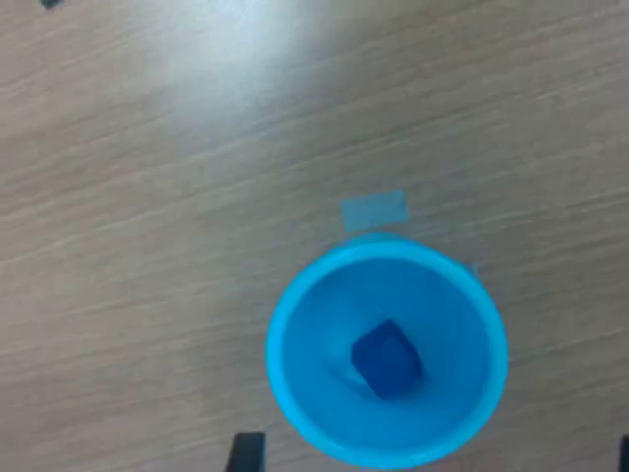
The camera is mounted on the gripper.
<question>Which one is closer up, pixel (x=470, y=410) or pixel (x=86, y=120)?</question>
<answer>pixel (x=470, y=410)</answer>
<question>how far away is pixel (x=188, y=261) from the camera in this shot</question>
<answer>12.9 inches</answer>
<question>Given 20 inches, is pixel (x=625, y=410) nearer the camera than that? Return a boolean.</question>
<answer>true</answer>
